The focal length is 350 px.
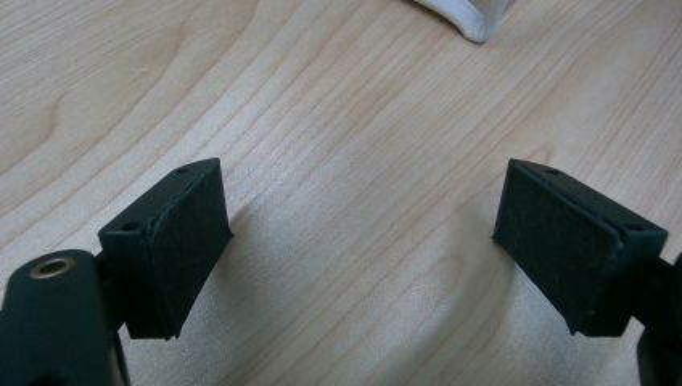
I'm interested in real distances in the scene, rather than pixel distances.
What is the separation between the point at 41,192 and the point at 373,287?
0.107m

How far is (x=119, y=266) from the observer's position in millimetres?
61

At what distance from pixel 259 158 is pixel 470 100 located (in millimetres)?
78

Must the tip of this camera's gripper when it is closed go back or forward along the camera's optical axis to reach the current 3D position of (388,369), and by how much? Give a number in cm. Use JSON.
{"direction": "back", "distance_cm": 2.2}

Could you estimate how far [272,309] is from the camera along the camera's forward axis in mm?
96

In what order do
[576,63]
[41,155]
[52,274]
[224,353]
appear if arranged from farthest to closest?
[576,63] > [41,155] > [224,353] > [52,274]

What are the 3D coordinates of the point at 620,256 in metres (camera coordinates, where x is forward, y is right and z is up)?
(0.063, 0.052, -0.012)

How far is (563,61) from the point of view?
0.445 ft

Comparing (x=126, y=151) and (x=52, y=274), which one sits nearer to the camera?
(x=52, y=274)

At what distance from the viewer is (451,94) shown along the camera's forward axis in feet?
0.418

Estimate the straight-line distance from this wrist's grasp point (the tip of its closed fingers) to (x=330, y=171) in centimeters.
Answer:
1.9

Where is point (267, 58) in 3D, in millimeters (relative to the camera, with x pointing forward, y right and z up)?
(132, -27, 51)

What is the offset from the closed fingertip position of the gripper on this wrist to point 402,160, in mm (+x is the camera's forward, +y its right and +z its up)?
(3, 10, 17)

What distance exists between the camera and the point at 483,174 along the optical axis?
11.5cm

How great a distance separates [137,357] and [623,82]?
0.187m

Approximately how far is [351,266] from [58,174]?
0.097 metres

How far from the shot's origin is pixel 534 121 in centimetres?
12.4

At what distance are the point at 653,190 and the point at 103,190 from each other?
0.584 ft

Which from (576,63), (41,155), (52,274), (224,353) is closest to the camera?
(52,274)

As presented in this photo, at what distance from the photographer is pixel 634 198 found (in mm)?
113

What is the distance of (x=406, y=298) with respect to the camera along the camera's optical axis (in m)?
0.098

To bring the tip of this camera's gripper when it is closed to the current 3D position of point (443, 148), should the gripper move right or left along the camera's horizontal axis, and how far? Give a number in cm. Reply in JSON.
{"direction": "right", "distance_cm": 2.4}

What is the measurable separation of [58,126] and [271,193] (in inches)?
3.07

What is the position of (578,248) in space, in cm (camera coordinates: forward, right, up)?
(7.1, 4.9, -1.2)

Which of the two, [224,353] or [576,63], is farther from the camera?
[576,63]

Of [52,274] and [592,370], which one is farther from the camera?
[592,370]

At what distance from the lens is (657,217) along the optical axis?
110 millimetres
